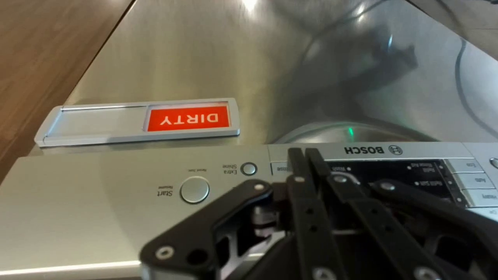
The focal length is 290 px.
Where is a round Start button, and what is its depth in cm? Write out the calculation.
Pixel: (194, 189)
Edges: (180, 189), (209, 189)
Size in the image = 209 - 180 = 29 px
Physical size ≈ 2.1 cm
Distance = focal length · physical size / size in the image = 290 · 2.1 / 29 = 21.0 cm
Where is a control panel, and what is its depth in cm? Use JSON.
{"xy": [77, 210], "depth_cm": 19.7}
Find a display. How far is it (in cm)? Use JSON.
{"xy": [412, 173], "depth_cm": 23.1}
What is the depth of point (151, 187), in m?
0.208
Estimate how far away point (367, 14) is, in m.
0.568
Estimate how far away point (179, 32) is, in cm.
43.2
